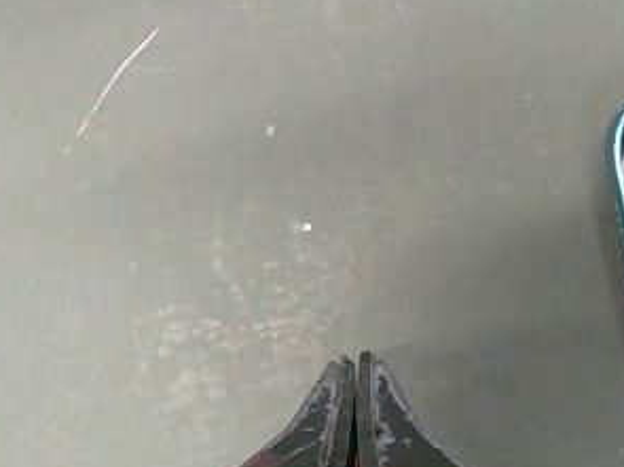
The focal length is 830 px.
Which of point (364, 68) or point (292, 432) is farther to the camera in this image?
point (364, 68)

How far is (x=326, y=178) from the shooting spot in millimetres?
172

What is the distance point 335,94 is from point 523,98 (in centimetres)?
3.9

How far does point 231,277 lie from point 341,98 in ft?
0.14

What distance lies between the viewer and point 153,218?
175mm

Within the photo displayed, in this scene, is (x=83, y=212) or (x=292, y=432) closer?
(x=292, y=432)

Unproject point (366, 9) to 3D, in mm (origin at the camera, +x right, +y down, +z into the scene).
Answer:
(12, -47, 174)

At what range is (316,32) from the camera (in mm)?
175

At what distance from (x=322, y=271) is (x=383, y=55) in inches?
1.83

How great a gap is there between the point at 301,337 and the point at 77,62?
75mm

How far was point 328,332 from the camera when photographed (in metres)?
0.17

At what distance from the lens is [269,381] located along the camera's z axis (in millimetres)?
170

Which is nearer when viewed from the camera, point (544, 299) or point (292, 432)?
point (292, 432)

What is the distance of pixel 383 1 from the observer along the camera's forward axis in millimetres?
174

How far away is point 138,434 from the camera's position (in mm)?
172

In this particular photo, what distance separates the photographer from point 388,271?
16.9 cm

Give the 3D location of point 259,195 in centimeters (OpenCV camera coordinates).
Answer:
(-1.1, -0.8, 17.3)

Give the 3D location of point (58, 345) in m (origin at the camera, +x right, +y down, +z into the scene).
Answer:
(-0.052, 0.023, 0.175)

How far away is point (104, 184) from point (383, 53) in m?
0.06

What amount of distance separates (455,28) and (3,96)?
96 millimetres

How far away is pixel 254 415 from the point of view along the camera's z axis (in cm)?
16.9
